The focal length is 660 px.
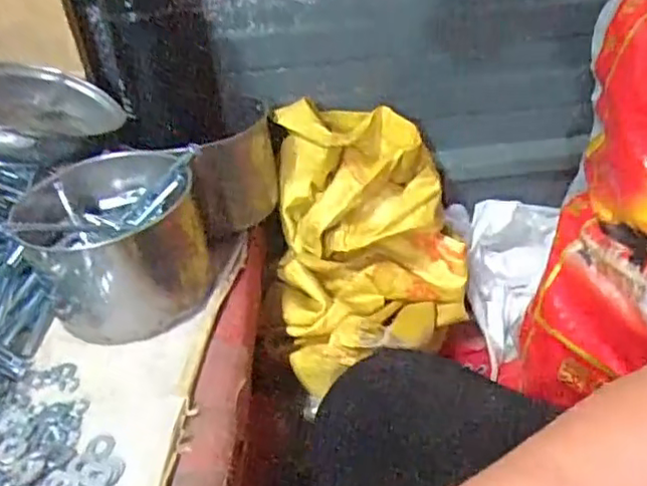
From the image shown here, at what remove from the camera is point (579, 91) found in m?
0.672

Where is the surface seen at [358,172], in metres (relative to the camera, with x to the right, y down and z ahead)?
(0.032, -0.066, 0.613)

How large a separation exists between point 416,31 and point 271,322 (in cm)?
30.9

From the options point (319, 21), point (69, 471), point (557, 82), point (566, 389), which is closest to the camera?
point (69, 471)

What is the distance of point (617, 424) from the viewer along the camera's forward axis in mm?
321

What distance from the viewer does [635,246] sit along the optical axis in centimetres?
48.0

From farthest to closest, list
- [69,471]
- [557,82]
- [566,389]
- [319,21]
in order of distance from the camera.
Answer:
1. [557,82]
2. [319,21]
3. [566,389]
4. [69,471]

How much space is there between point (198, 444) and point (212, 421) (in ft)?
0.068

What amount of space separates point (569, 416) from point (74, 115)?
0.476m

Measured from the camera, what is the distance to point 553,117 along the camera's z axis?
69.6 cm

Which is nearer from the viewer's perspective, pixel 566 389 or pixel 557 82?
pixel 566 389

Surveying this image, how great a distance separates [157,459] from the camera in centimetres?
39.9

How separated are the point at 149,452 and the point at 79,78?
34.9cm

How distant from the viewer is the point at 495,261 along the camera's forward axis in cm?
70.2

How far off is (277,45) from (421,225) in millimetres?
213

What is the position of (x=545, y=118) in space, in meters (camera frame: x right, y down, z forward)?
(0.235, -0.132, 0.699)

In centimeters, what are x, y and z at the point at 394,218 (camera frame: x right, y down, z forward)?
(6.4, -2.2, 59.5)

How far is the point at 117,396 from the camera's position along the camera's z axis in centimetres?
44.6

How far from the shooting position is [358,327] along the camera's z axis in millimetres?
520

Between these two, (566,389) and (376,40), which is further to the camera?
(376,40)

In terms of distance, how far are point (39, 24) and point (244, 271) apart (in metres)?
0.276

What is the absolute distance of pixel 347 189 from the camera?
1.983 feet
